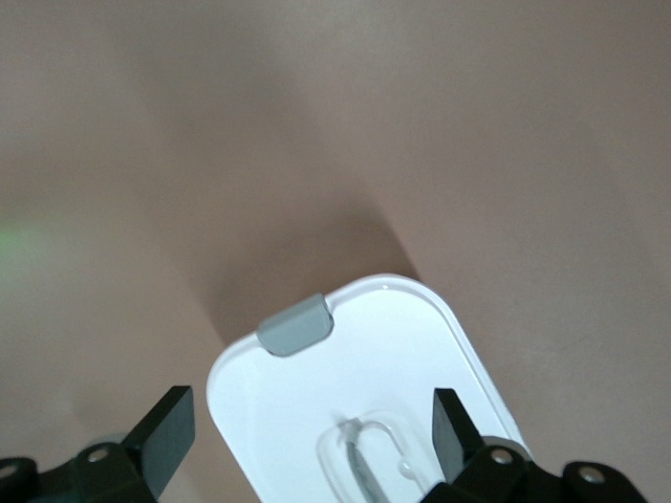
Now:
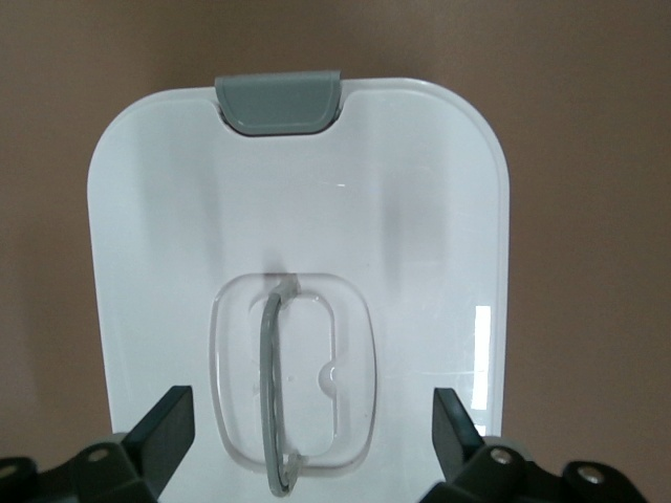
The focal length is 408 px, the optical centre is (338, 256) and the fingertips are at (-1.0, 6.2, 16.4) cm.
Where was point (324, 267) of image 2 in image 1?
[369, 407]
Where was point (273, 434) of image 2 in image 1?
out of view
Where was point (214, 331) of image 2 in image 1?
[325, 468]
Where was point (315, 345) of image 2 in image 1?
[386, 453]
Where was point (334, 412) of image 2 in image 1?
[420, 487]
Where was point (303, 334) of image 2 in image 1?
[377, 449]
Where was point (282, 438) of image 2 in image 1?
out of view
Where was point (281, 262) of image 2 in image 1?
[343, 414]
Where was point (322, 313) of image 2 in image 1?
[381, 433]
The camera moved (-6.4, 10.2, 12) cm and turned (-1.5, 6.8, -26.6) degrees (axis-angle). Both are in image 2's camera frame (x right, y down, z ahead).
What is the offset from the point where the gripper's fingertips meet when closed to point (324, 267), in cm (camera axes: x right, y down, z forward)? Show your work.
Match in image 1: (369, 407)
Lens distortion: small
Without the rotation = (369, 407) rotated by (1.5, -6.8, 26.6) degrees = (254, 383)
Parallax in y = 383 - 267 = 116 px
Pixels from centre = 383 - 256 = 127 px
Depth = (focal length * move down - pixels from centre * move ahead) / parallax = (408 * 10.2 - 127 * 12) / 116 = (4161.6 - 1524) / 116 = 2637.6 / 116 = 22.7 cm
Right of the camera = (x - centre x) * depth / focal length = (324 - 338) * 22.7 / 408 = -0.8 cm
Down from the camera = (y - centre y) * depth / focal length = (267 - 256) * 22.7 / 408 = 0.6 cm
Offset = (right, down, depth) - fingertips = (-0.8, 0.6, 22.7) - (-1.0, 6.2, 16.4) = (0.2, -5.6, 6.3) cm
Between the fingers? no
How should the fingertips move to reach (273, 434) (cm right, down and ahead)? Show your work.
Match in image 1: out of view, so can't triangulate
Estimated depth ≈ 21.3 cm
Right of the camera ≈ -3.5 cm
Down from the camera ≈ 9.4 cm
Offset = (right, down, depth) - fingertips = (-3.5, 9.4, 21.3) - (-1.0, 6.2, 16.4) = (-2.5, 3.2, 4.9) cm
Between the fingers? no
